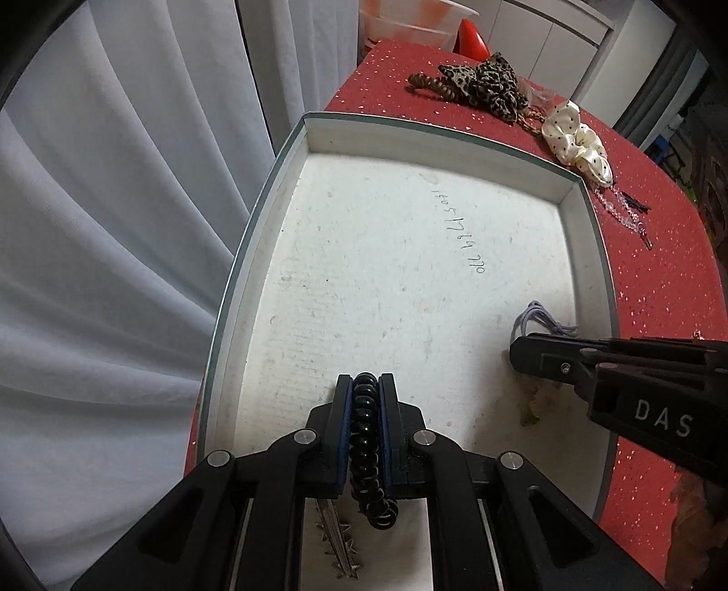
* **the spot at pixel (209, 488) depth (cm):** 5.2
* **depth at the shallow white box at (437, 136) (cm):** 15.4
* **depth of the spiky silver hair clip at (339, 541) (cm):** 10.4
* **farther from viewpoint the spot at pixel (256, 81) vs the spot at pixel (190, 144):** spot at pixel (256, 81)
